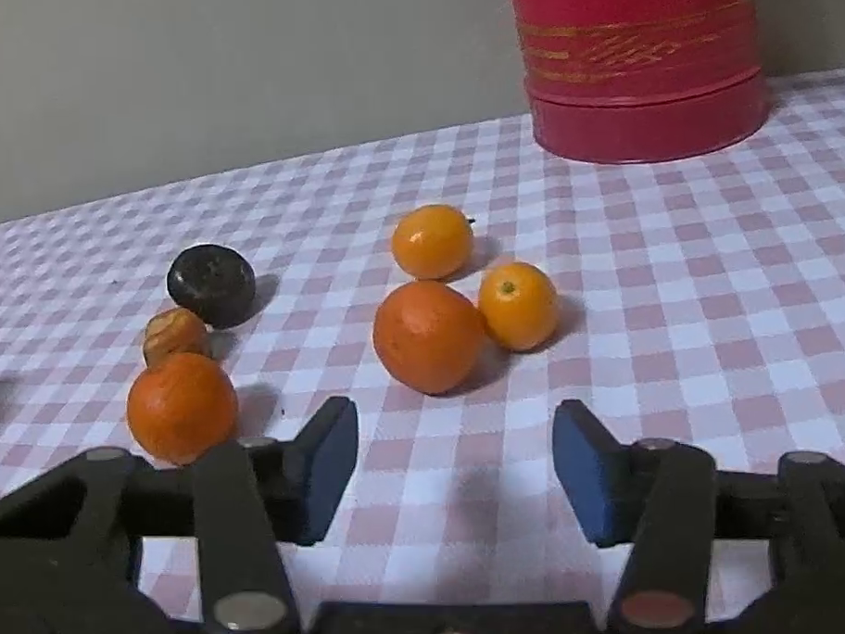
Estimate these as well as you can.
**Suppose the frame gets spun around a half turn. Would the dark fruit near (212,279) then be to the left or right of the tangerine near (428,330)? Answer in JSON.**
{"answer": "right"}

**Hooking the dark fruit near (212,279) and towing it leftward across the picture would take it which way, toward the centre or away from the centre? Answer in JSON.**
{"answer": "away from the centre"}

